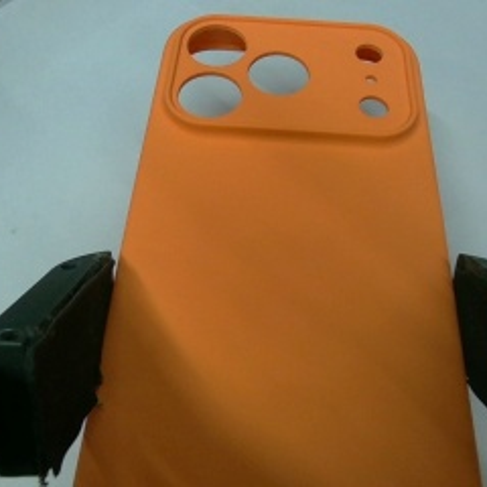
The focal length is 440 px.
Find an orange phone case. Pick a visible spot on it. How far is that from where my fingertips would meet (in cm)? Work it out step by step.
Where the fingertips would meet: pixel (271, 269), depth ≈ 11.2 cm
Orange phone case: pixel (283, 366), depth ≈ 7.7 cm
Ahead = object depth - fingertip depth = 7.7 - 11.2 = -3.5 cm
Right of the fingertips ≈ -0.1 cm
Down from the fingertips ≈ 1.5 cm
Total distance = √(ahead² + right² + down²) = √((-3.5)² + (-0.1)² + 1.5²) = 3.8 cm
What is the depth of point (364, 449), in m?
0.071
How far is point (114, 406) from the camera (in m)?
0.076
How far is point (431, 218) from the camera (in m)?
0.090
